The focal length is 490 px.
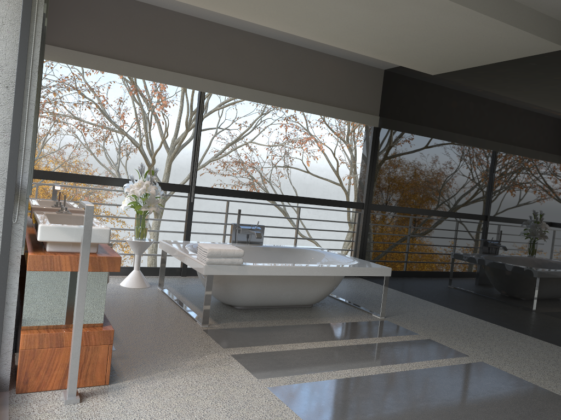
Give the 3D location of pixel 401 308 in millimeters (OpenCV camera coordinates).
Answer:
(1326, 1132, 5331)

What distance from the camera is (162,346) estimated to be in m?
3.32

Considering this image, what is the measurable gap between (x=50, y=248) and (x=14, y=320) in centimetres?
39

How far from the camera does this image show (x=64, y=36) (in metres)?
4.90

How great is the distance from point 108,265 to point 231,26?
157 inches

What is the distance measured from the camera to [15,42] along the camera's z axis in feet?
7.66

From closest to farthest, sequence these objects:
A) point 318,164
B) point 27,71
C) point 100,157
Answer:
point 27,71 → point 100,157 → point 318,164

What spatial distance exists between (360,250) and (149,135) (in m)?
12.1

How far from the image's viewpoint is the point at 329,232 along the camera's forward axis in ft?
28.2

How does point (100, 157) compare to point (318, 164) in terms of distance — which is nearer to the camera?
point (100, 157)

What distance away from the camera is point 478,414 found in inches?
110

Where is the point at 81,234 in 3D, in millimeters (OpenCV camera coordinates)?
(-1040, 153, 2545)

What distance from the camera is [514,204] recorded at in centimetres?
497

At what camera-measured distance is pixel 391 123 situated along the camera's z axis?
669 centimetres

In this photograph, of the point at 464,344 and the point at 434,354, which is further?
the point at 464,344

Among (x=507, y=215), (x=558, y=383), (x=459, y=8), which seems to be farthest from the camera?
(x=507, y=215)

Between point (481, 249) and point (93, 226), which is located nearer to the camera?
point (93, 226)

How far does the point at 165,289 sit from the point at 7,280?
258 centimetres

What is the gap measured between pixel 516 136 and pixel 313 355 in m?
3.22

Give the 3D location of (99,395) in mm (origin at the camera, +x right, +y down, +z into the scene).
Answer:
(-936, 987, 2519)

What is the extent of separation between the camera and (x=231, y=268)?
3.94m

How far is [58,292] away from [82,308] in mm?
233

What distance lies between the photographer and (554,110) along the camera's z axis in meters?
4.68
